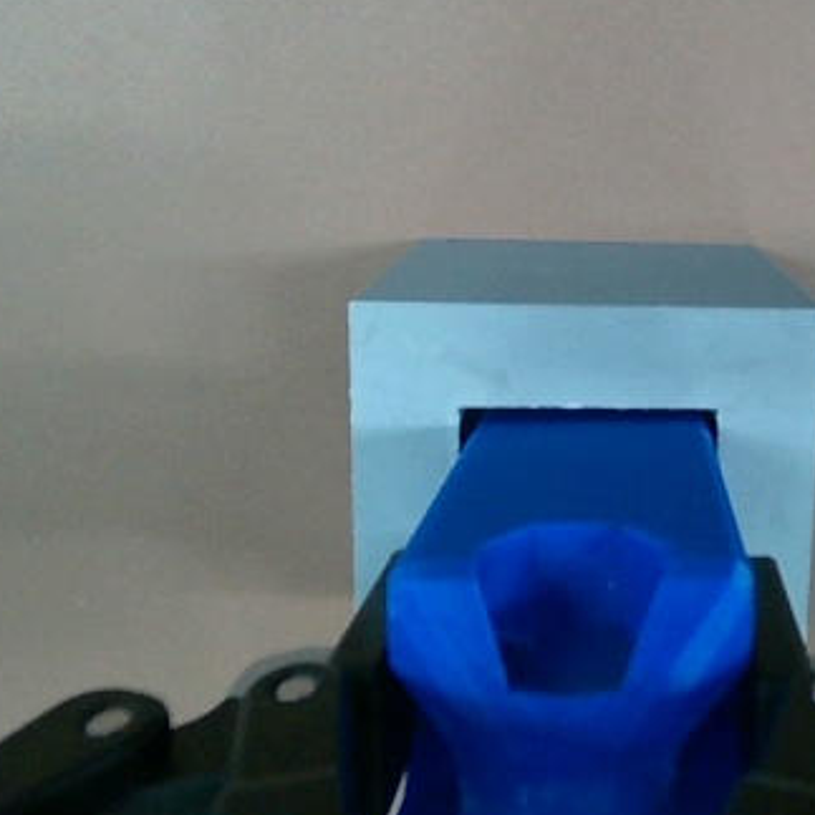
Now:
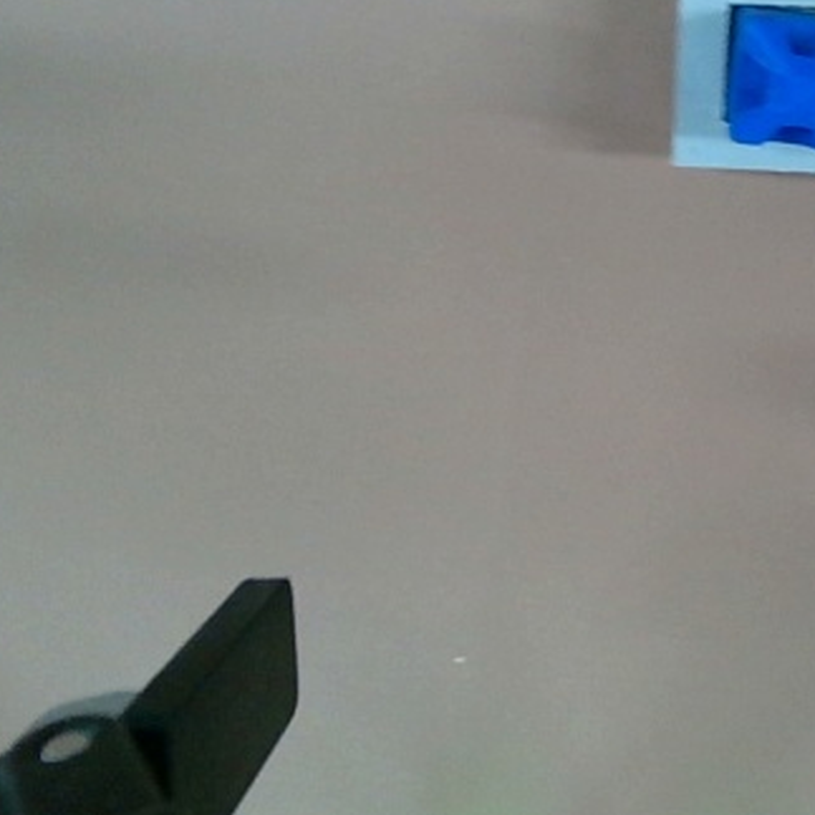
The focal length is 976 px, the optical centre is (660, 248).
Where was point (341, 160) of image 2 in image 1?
out of view
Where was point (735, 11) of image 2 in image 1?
[470, 424]
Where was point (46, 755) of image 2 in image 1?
on the gripper
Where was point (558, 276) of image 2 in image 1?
hidden
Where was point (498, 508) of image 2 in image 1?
out of view
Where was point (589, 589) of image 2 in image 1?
out of view
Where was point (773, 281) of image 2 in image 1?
hidden
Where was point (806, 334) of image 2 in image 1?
out of view
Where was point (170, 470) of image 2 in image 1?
out of view
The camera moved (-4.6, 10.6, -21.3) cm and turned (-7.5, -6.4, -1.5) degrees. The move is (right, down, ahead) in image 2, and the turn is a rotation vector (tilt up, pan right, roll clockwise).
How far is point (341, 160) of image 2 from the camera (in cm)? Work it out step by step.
Same point in image 1: out of view, so can't triangulate
Depth ≈ 51.1 cm
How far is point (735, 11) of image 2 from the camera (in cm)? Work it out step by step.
Same point in image 1: (470, 424)
Lens distortion: small
Corrected for the turn = (470, 424) rotated by (7.5, 6.4, 1.5) degrees = (580, 289)
Disparity in y = 289 − 11 = 278 px
Pixels from centre = 289 − 248 = 41 px
Depth = (focal length × move down − pixels from centre × move ahead) / disparity = (976 × 10.6 − 41 × (-21.3)) / 278 = (10345.6 − (-873.3)) / 278 = 11218.9 / 278 = 40.4 cm
